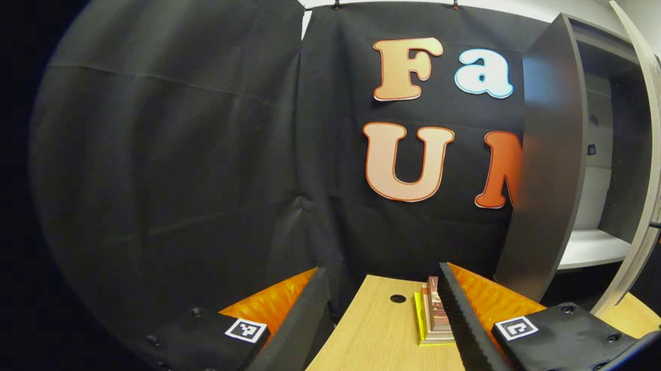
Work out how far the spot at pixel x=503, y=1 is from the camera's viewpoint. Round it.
23 inches

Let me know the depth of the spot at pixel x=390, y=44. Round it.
32 inches

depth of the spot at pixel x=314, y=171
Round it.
38 inches

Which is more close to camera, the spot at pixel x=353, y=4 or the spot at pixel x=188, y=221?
The spot at pixel x=188, y=221

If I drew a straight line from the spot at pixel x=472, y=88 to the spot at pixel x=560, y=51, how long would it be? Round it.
18 inches

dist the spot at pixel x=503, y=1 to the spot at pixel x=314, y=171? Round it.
54 inches

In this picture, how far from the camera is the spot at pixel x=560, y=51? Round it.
10 inches

